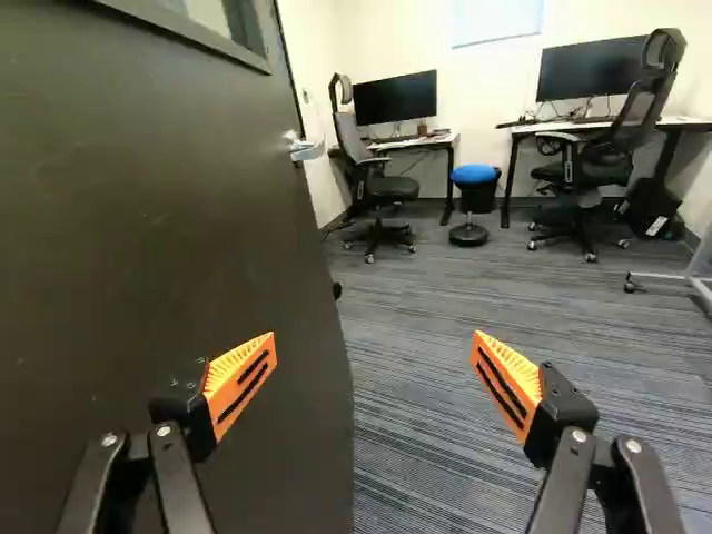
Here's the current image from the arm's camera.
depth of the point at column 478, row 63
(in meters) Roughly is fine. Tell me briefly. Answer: The camera is 2.3 m from the point at column 478, row 63.
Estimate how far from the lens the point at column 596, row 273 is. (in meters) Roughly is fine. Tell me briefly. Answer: The camera is 1.7 m from the point at column 596, row 273.
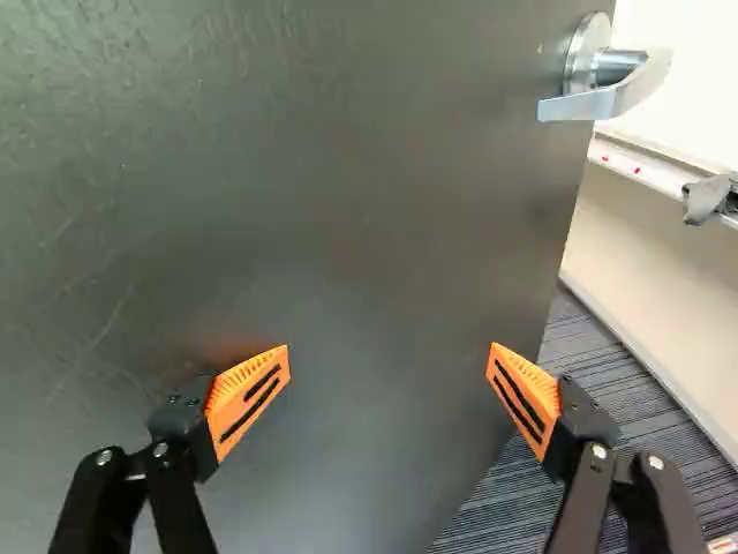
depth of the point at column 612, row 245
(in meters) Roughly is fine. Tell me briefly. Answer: The camera is 1.0 m from the point at column 612, row 245.
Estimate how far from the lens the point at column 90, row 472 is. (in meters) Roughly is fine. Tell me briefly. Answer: The camera is 0.1 m from the point at column 90, row 472.
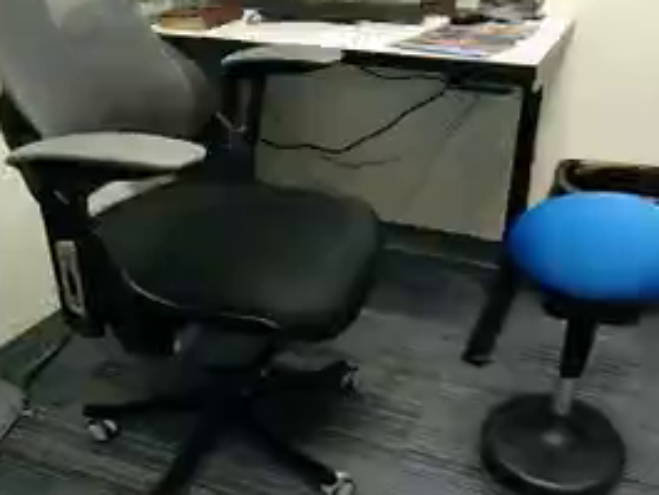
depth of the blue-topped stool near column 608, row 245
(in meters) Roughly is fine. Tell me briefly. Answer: The camera is 0.9 m from the blue-topped stool near column 608, row 245.
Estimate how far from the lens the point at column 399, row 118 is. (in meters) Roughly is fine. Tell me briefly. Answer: The camera is 2.1 m from the point at column 399, row 118.
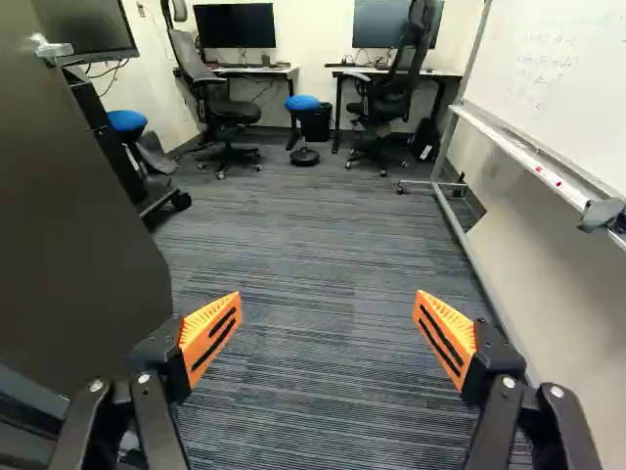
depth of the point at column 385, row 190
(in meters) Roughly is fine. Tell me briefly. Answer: The camera is 2.0 m from the point at column 385, row 190.
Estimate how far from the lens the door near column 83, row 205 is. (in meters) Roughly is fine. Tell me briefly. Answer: The camera is 0.7 m from the door near column 83, row 205.
